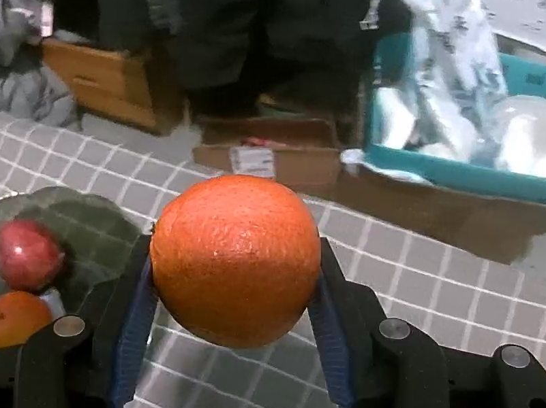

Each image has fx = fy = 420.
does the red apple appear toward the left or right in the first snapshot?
left

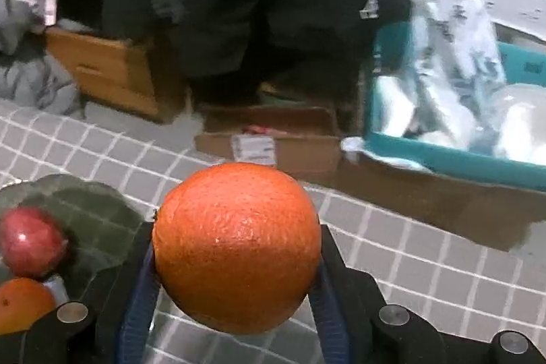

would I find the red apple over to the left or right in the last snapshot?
left

